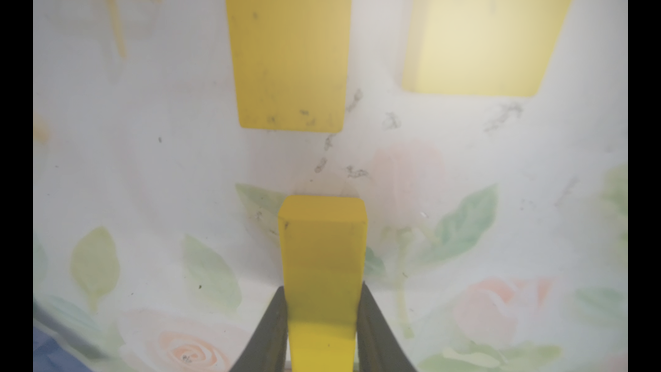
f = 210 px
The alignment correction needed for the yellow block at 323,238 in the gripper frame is 0.0 centimetres to the left and 4.0 centimetres up.
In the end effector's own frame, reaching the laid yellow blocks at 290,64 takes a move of 0.8 centimetres to the left, 8.9 centimetres up and 0.4 centimetres back.
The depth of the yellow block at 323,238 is 7.0 centimetres.
